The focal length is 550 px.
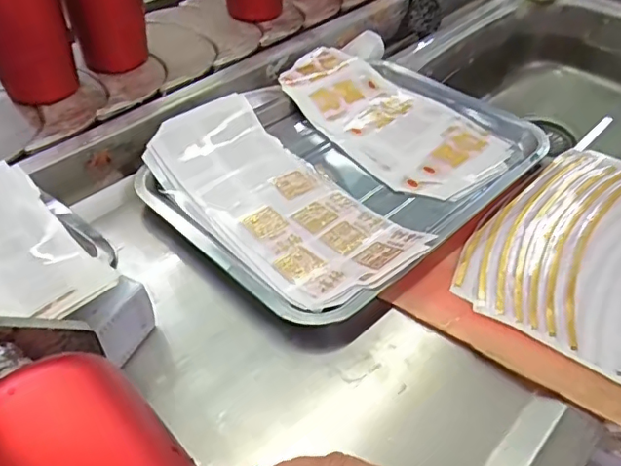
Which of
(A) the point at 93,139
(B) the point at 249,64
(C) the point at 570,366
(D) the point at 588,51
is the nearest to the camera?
(C) the point at 570,366

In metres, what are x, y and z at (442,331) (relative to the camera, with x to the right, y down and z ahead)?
(0.096, 0.072, 0.402)

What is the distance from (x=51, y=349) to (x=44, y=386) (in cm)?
5.1

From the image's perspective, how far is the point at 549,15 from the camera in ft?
2.854

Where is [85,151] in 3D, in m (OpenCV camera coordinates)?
(-0.210, -0.076, 0.514)

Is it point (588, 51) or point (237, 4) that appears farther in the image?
point (588, 51)

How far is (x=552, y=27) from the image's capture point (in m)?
0.883

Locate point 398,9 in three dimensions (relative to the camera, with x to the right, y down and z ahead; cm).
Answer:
(12.6, -32.2, 79.1)

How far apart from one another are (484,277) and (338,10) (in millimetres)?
494

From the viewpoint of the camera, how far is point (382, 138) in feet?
1.895

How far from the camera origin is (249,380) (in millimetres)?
380

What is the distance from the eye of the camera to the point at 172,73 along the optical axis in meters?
0.640

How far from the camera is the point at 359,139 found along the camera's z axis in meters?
0.579

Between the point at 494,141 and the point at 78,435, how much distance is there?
49.0 centimetres

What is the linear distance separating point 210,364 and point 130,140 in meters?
0.265

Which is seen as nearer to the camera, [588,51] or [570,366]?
[570,366]

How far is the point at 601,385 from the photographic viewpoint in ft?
1.190

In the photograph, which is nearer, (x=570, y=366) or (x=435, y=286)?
(x=570, y=366)

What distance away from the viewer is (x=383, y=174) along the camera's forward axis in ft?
1.770

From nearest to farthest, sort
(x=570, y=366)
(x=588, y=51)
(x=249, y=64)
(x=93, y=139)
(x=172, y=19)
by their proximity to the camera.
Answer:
(x=570, y=366)
(x=93, y=139)
(x=249, y=64)
(x=172, y=19)
(x=588, y=51)

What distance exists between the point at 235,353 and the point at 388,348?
0.110 meters

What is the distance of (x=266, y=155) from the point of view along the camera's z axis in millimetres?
548

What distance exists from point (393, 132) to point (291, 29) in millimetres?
228
